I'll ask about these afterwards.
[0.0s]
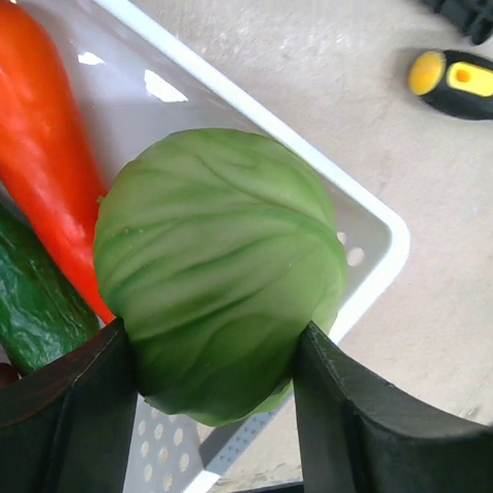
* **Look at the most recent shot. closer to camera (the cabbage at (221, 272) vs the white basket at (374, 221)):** The cabbage.
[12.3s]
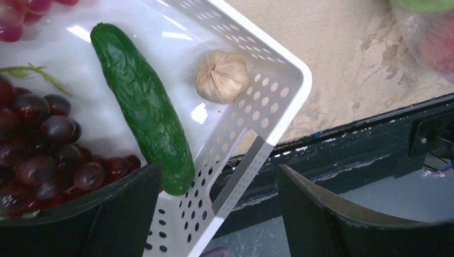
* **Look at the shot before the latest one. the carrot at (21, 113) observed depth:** 16.3 cm.
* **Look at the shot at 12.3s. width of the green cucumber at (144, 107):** 3.9 cm.
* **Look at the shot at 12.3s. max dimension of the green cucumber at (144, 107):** 16.1 cm.
